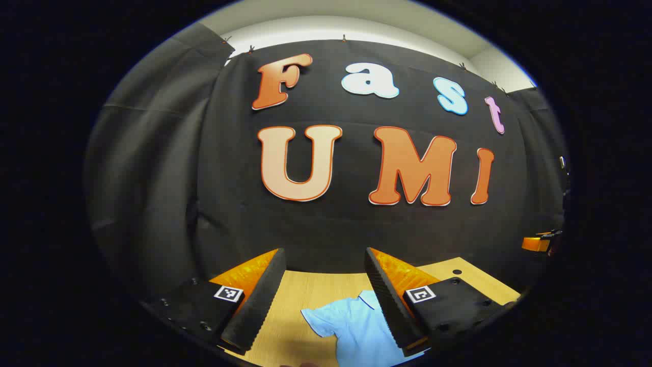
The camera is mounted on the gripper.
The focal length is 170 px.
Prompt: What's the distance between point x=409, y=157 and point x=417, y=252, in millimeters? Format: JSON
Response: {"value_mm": 484}

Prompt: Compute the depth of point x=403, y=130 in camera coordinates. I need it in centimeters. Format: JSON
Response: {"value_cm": 54.2}

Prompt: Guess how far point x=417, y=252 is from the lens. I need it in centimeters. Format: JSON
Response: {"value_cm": 61.3}

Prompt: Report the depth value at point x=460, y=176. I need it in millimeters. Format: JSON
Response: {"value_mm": 541}

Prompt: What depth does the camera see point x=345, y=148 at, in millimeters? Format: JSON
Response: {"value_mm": 579}

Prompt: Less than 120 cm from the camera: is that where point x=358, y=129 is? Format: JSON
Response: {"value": true}

